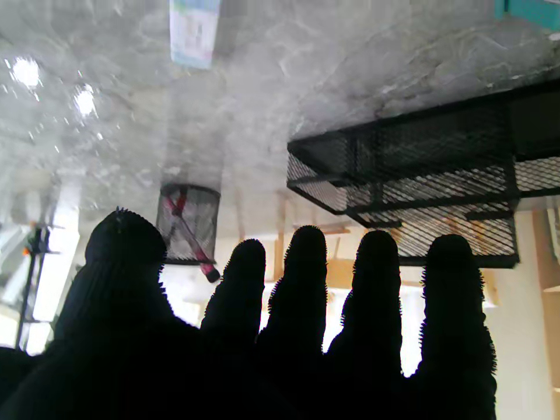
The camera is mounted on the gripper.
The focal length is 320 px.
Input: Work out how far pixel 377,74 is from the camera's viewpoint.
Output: Somewhere near 7.2 inches.
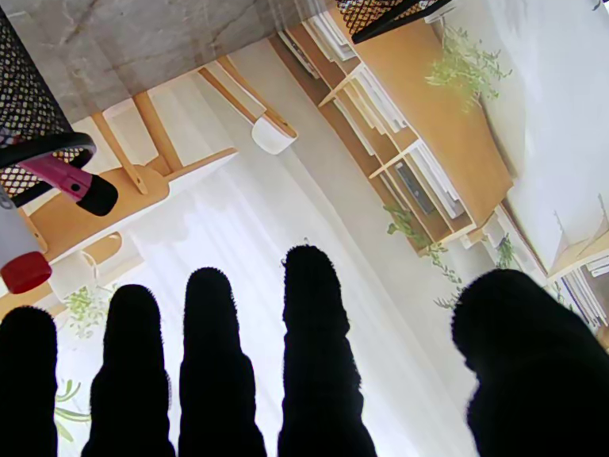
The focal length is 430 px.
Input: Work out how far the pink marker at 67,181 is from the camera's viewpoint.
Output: Somewhere near 6.8 inches.
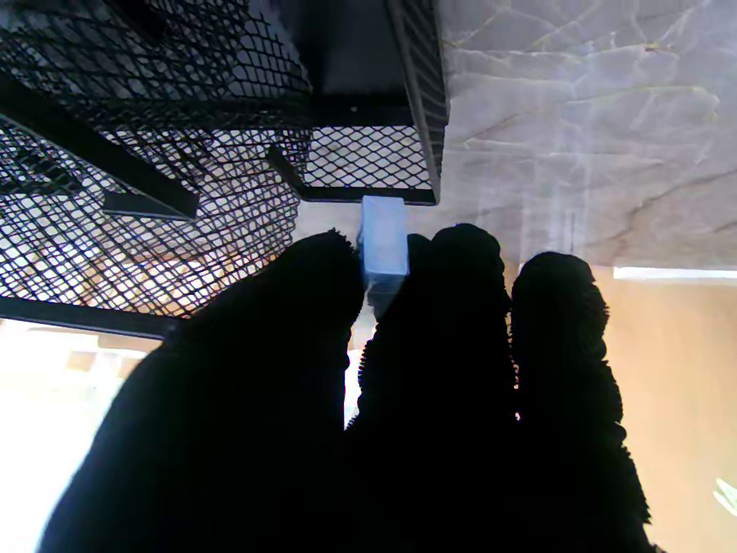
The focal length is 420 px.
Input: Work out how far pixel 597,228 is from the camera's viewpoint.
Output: Somewhere near 9.8 inches.
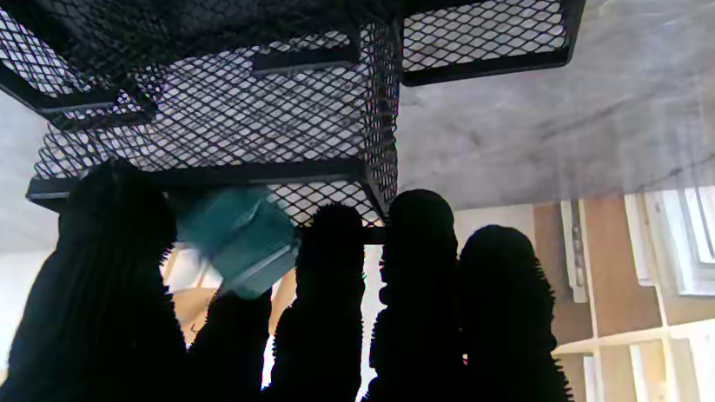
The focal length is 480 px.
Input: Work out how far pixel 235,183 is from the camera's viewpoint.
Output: Somewhere near 4.3 inches.
